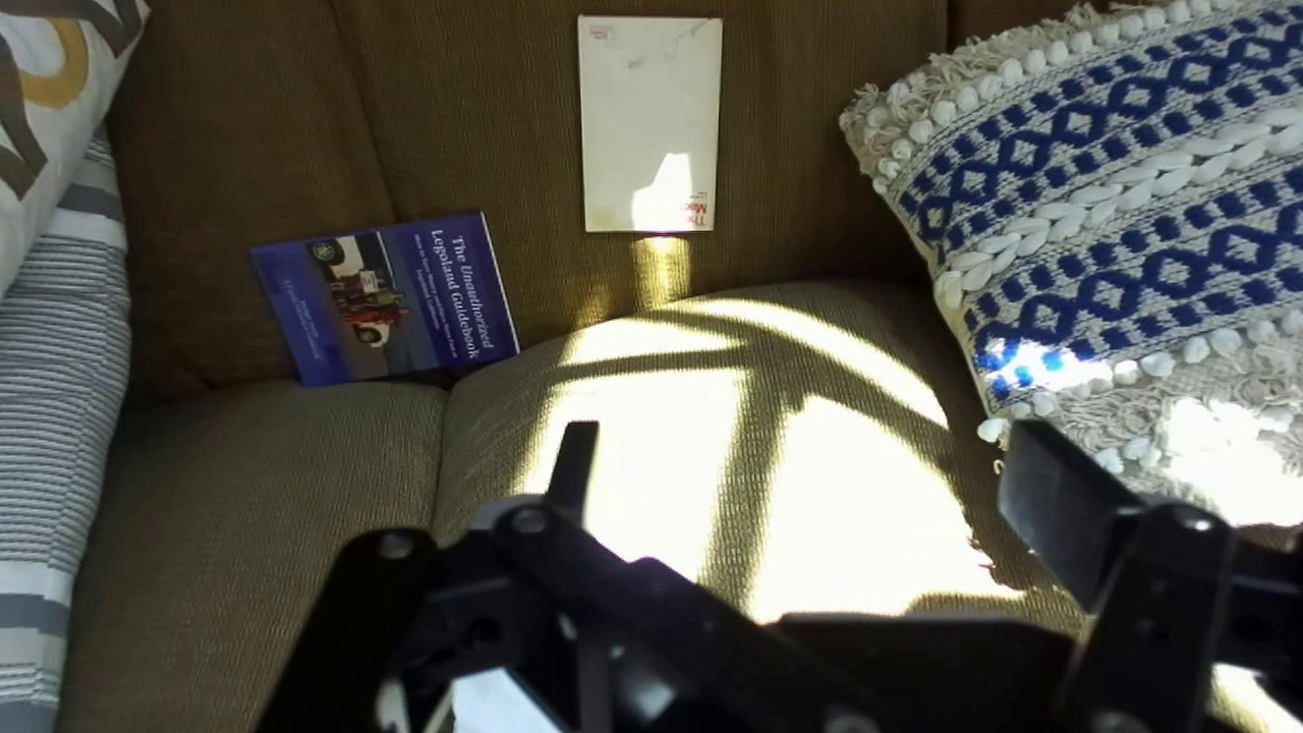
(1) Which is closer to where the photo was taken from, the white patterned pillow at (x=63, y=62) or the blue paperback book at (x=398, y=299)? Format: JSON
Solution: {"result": "white patterned pillow"}
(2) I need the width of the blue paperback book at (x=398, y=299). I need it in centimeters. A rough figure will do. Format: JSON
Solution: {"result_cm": 15}
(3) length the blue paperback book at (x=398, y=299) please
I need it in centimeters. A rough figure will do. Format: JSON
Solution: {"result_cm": 23}
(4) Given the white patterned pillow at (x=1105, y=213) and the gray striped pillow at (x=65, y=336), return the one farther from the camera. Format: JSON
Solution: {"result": "gray striped pillow"}
